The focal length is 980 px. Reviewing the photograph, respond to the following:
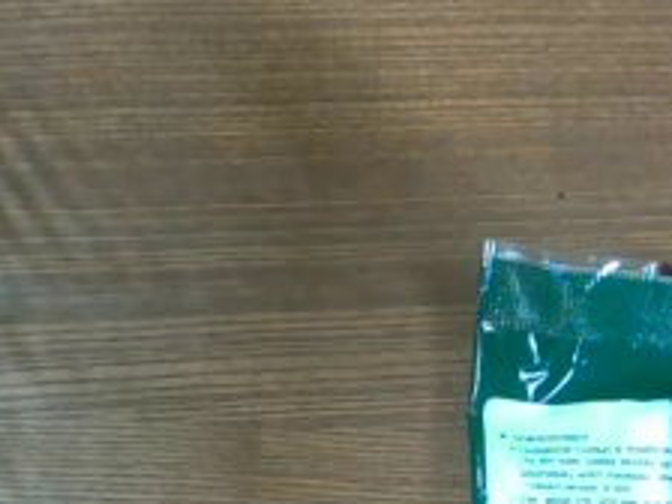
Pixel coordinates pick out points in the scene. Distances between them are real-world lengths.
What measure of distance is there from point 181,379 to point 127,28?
119mm

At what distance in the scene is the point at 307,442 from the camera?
278 mm

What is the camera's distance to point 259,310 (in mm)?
290

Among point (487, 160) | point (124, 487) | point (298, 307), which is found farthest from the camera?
point (487, 160)

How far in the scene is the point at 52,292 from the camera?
0.288 m

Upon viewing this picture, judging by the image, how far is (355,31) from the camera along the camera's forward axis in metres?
0.325

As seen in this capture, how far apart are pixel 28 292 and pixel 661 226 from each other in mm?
194

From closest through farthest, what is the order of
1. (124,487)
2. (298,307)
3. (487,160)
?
1. (124,487)
2. (298,307)
3. (487,160)

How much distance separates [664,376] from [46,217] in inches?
7.41

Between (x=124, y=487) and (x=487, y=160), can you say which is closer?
(x=124, y=487)

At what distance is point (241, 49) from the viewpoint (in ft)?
1.050

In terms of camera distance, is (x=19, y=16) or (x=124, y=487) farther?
(x=19, y=16)

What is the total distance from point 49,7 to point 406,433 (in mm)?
180

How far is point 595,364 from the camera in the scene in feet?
0.924

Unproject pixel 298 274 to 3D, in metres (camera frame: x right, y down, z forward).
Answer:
(-0.012, 0.007, 0.295)

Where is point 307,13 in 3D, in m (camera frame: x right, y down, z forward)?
(-0.010, -0.078, 0.327)

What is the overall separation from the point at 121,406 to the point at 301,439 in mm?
53

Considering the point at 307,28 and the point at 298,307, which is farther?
the point at 307,28

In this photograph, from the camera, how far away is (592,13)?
1.093 feet

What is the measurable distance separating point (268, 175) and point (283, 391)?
6.9cm

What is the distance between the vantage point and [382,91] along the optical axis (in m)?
0.318

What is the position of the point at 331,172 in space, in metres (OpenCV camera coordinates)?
(-0.002, -0.024, 0.308)

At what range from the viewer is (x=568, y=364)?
0.923 ft
